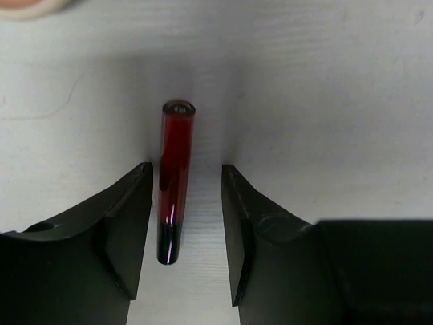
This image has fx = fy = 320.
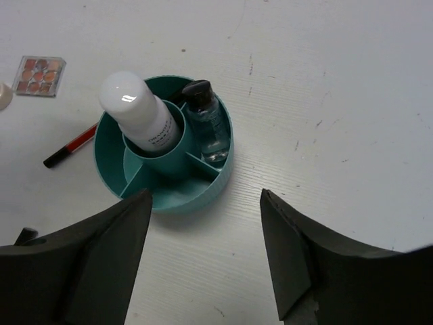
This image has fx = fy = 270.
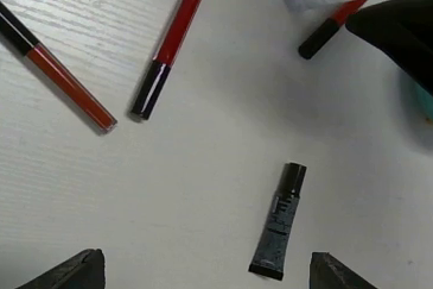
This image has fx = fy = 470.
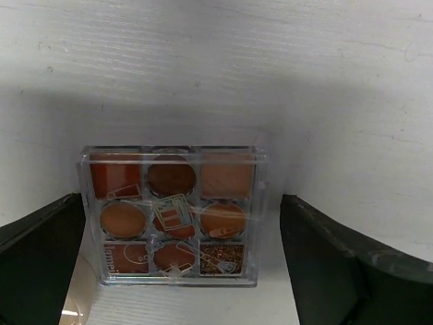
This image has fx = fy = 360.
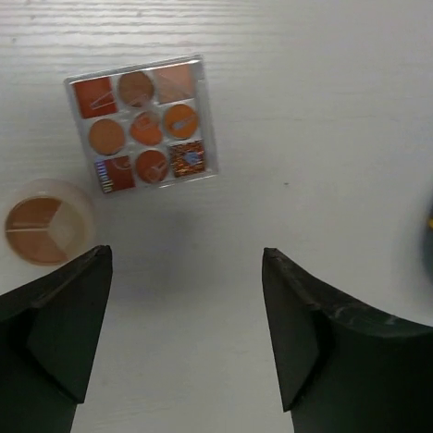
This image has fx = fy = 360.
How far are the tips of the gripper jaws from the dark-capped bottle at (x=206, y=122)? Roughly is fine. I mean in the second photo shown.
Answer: 14 cm
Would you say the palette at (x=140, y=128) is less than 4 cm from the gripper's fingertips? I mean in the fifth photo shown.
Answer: no
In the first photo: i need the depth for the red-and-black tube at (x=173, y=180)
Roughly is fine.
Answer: 14 cm
